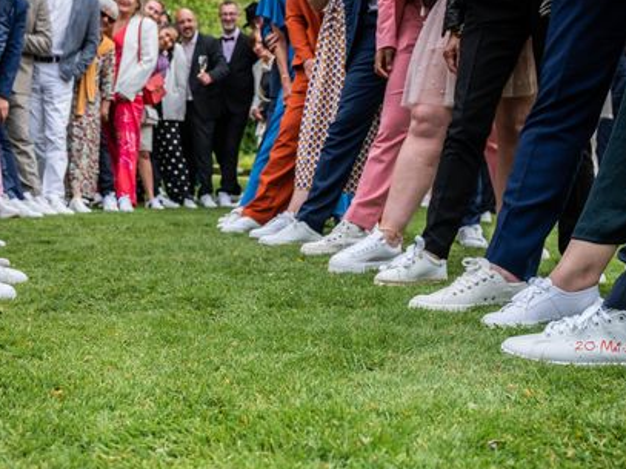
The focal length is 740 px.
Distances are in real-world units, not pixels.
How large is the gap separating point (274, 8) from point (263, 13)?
121mm

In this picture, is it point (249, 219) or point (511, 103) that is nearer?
point (511, 103)

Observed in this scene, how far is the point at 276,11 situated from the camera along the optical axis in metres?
6.13

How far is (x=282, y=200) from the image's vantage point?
215 inches

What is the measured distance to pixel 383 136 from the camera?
3952 mm

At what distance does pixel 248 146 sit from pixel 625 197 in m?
19.7

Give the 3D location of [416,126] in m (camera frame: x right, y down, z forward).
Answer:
(0.46, -0.48, 3.39)

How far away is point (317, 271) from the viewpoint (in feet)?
11.4

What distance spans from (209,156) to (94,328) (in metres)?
7.70

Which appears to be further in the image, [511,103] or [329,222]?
[329,222]

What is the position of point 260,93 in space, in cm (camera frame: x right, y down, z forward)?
(-68, -181, 947)

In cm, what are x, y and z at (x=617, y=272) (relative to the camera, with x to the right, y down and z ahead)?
(158, 20, 398)

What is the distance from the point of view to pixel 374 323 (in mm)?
2352

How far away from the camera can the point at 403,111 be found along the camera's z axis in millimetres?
3857

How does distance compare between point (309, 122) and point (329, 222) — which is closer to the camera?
point (309, 122)

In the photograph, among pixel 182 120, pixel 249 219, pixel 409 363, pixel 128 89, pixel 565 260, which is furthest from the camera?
pixel 182 120

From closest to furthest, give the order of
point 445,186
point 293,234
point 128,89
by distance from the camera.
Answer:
point 445,186
point 293,234
point 128,89

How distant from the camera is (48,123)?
6.95 metres

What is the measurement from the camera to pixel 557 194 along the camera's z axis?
2.58m

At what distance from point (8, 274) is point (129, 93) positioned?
508cm

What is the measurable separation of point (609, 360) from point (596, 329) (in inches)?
3.2

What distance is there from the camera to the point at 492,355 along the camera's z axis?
1978 millimetres

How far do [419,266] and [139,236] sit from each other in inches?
92.8
